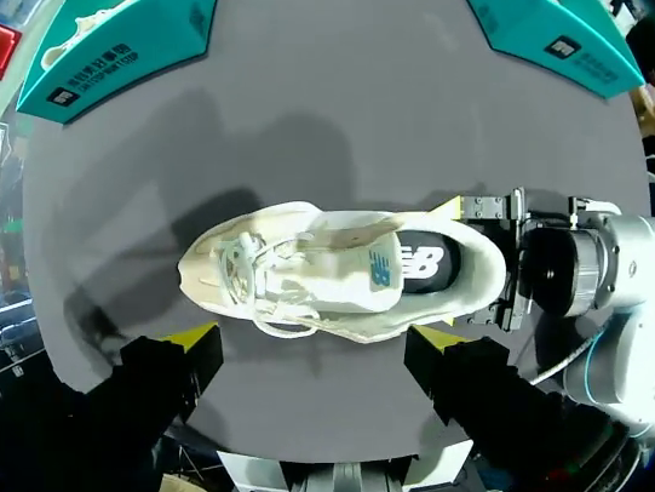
**Question:** Out of the spot at pixel <217, 96> and the spot at pixel <484, 279>, which is closer in?
**Answer:** spot at pixel <484, 279>

**Question:** How far does the spot at pixel <200, 312> sit from the spot at pixel <288, 52> (cm)? Leave out the unit.
**Answer:** 33.2

**Question:** The spot at pixel <258, 250> and the spot at pixel <217, 96>: distance (cm)? Leave out the unit.
**Answer:** 20.8

**Question:** Estimate how far from the lens the spot at pixel <258, 250> is. [cm] Leave out the unit.
**Answer:** 18.7

**Question:** what's the real distance the spot at pixel <484, 279> to the spot at pixel <369, 304>
[cm] Leave out the unit.
**Answer:** 9.0

